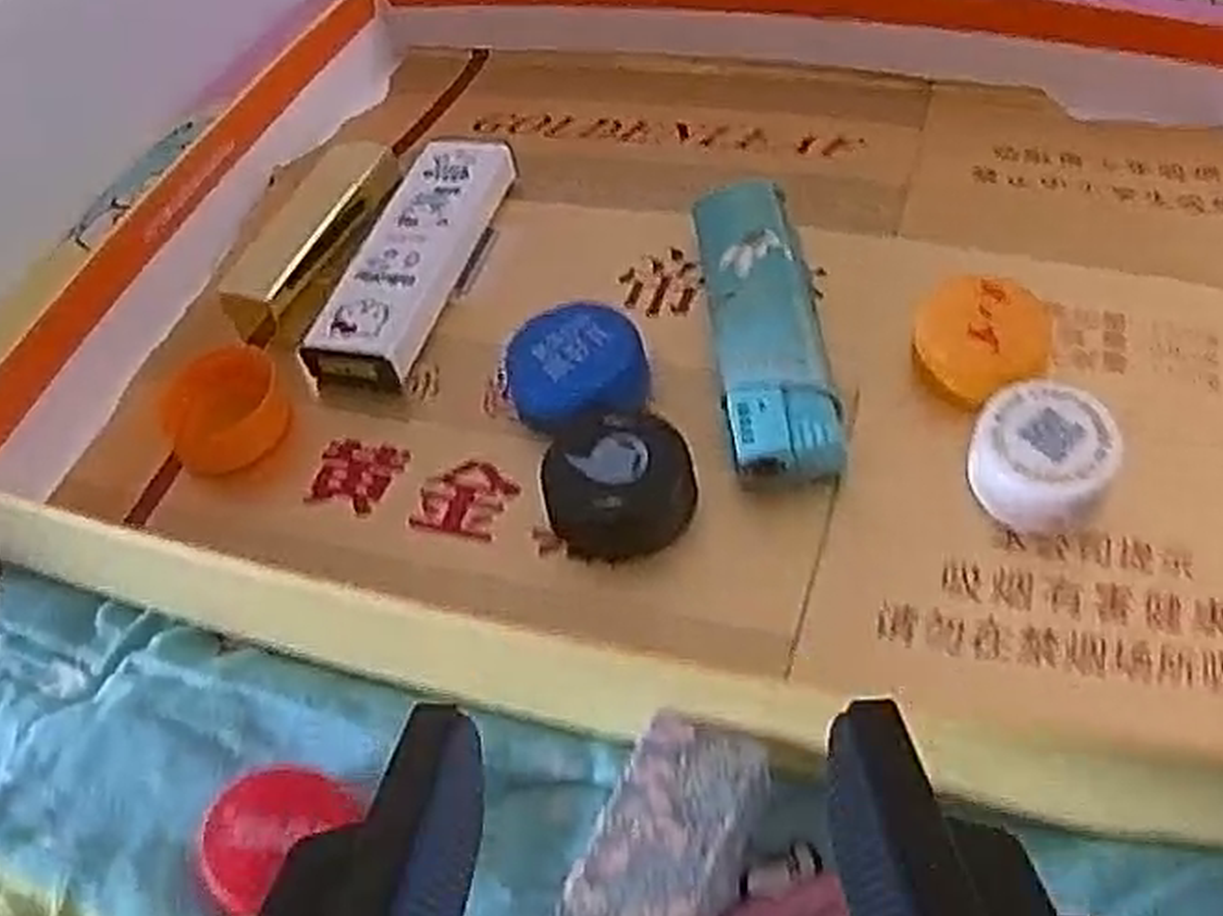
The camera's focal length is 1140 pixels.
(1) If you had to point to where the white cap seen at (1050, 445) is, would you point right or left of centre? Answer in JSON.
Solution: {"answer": "right"}
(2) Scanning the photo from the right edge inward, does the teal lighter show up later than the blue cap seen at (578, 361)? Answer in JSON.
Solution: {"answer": "no"}
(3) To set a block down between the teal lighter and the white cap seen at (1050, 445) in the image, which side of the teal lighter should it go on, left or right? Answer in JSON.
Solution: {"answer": "right"}
